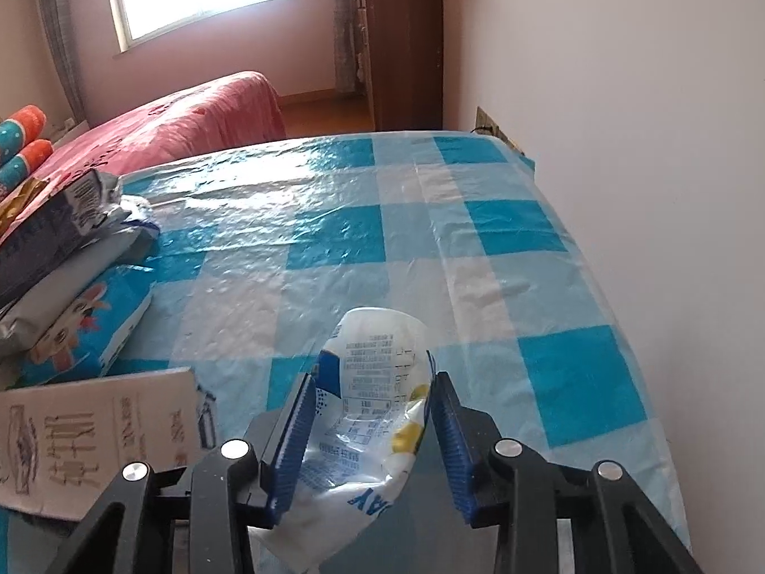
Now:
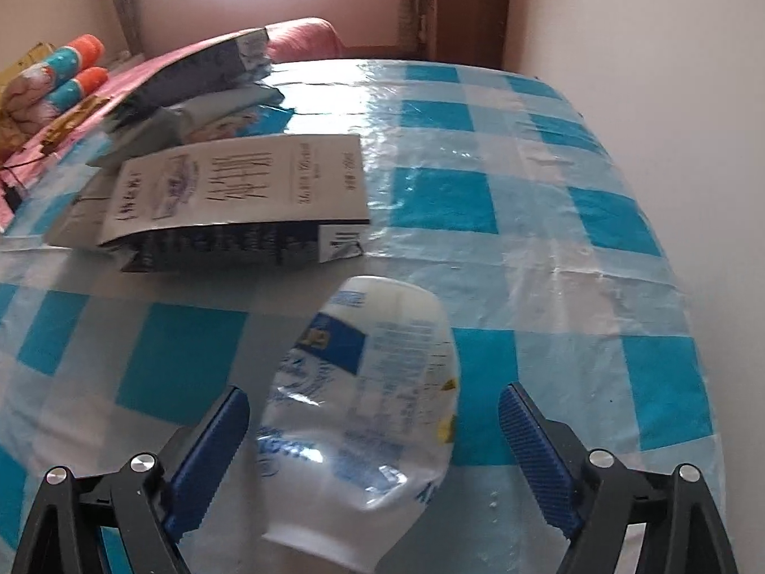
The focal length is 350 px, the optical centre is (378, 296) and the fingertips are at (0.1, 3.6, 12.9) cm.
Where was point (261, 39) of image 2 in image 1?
[92, 190]
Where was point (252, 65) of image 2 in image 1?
[85, 228]
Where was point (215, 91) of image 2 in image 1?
[60, 265]
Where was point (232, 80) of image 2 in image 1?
[72, 248]
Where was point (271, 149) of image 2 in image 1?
[93, 410]
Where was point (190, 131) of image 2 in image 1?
[37, 337]
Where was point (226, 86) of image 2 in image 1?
[68, 255]
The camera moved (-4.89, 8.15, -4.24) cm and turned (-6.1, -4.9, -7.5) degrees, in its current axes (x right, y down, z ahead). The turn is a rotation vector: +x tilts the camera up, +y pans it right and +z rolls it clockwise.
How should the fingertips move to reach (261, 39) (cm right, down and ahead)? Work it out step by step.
Match in image 1: (92, 190)
Lens distortion: too large to triangulate
Depth ≈ 17.1 cm
Right of the camera ≈ -7.5 cm
Down from the camera ≈ -16.5 cm
Offset = (right, down, depth) - fingertips = (-7.5, -16.5, 17.1) - (0.1, 3.6, 12.9) = (-7.6, -20.1, 4.2) cm
Would closing now pinch that exact spot? no
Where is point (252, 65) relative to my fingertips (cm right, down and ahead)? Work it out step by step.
Match in image 1: (85, 228)
Lens distortion: too large to triangulate
Depth ≈ 17.8 cm
Right of the camera ≈ -8.1 cm
Down from the camera ≈ -14.9 cm
Offset = (right, down, depth) - fingertips = (-8.1, -14.9, 17.8) - (0.1, 3.6, 12.9) = (-8.2, -18.5, 4.9) cm
Would closing now pinch that exact spot? no
